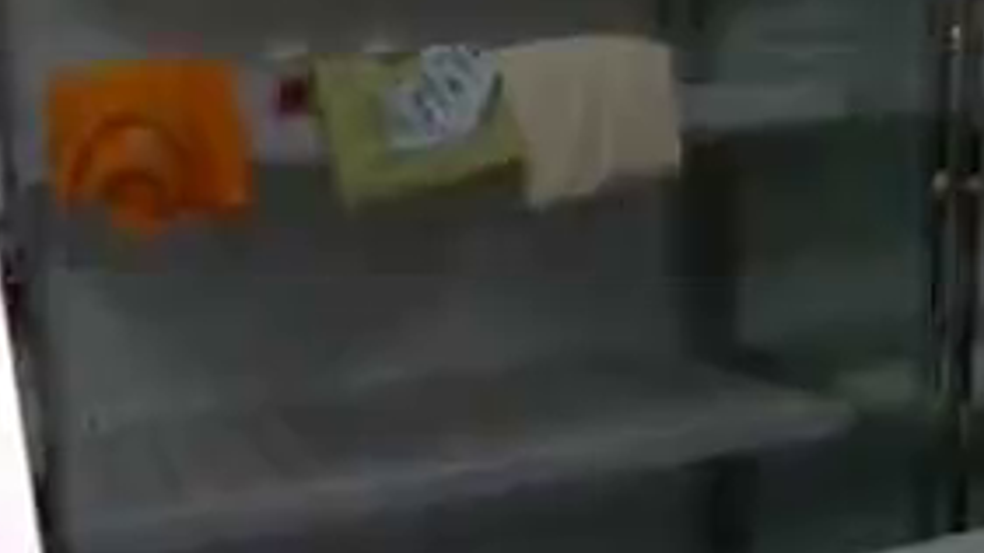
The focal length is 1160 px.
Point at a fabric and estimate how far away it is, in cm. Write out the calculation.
Position in the image: (593, 103)
Edge pixels: (580, 38), (605, 186)
Span in the image = sqrt((605 - 580)**2 + (186 - 38)**2) = 150 px
True span ~ 15.3 cm
Depth = focal length * true span / span in the image = 1160 * 15.3 / 150 = 118.3 cm
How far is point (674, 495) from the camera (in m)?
1.707
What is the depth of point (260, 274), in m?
1.494
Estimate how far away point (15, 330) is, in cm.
141.8
